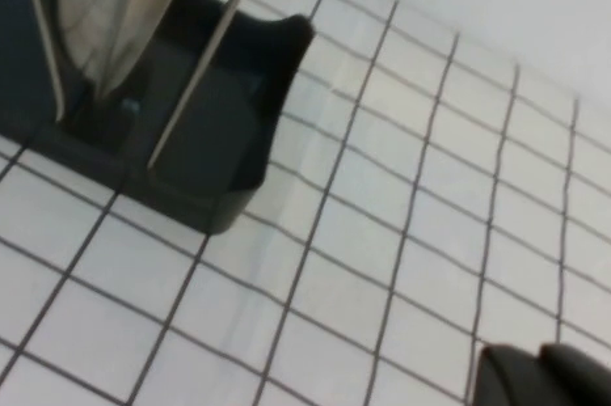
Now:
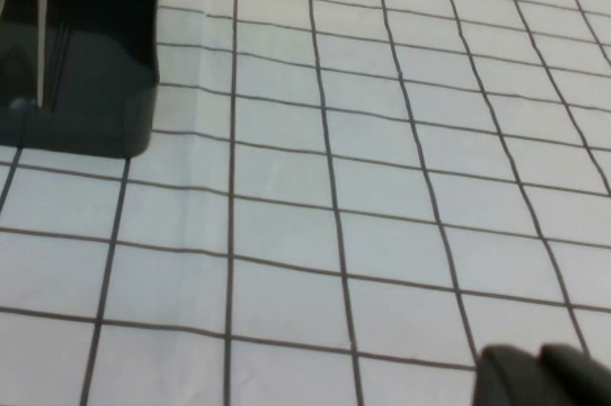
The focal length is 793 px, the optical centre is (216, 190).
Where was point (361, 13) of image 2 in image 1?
[479, 134]
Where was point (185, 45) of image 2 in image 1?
[301, 120]
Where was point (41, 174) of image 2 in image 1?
[126, 228]
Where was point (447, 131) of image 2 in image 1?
[511, 300]
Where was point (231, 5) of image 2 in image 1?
[359, 86]
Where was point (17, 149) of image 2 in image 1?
[114, 194]
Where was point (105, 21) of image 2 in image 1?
[235, 70]
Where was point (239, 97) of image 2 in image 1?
[330, 197]
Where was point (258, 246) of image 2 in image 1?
[293, 373]
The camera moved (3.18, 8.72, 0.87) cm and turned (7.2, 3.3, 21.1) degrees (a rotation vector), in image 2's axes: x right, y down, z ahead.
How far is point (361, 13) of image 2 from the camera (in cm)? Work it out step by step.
Same point in image 1: (479, 134)
Lens distortion: small
Without the rotation = (479, 134) rotated by (-7.2, -3.3, -21.1) degrees = (410, 151)
Shift in y = 151 − 13 = 138 px
Pixels from centre = 151 − 190 = -39 px
Depth = (focal length × move down − pixels from centre × move ahead) / shift = (793 × 8.72 − (-39) × 0.87) / 138 = (6914.96 − (-33.93)) / 138 = 6948.89 / 138 = 50.4 cm
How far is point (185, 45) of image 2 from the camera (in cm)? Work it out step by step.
Same point in image 1: (301, 120)
Lens distortion: small
Without the rotation = (301, 120) rotated by (-7.2, -3.3, -21.1) degrees = (243, 200)
Shift in y = 200 − 45 = 155 px
Pixels from centre = 200 − 190 = 10 px
Depth = (focal length × move down − pixels from centre × move ahead) / shift = (793 × 8.72 − 10 × 0.87) / 155 = (6914.96 − 8.7) / 155 = 6906.26 / 155 = 44.6 cm
